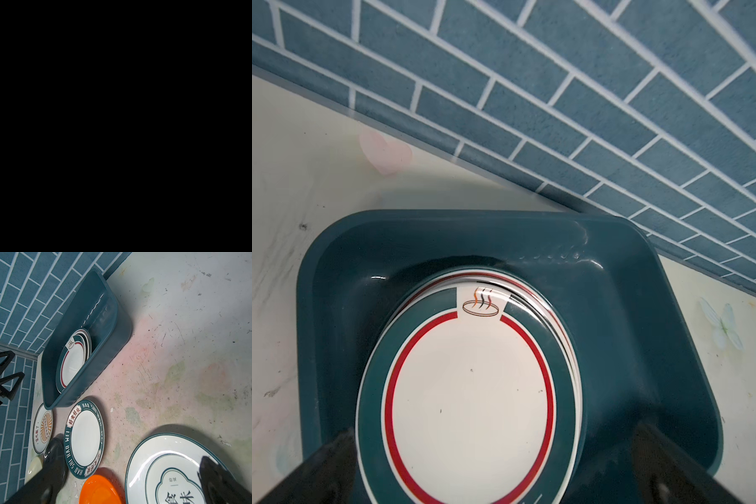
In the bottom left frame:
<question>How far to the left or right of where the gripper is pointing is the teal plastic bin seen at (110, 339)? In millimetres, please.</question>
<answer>32 millimetres left</answer>
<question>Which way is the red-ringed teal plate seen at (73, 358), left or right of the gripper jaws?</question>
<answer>Left</answer>
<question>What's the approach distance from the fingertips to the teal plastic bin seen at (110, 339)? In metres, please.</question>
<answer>0.244 metres</answer>
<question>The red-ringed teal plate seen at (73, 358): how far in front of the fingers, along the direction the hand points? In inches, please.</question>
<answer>15.7 inches</answer>
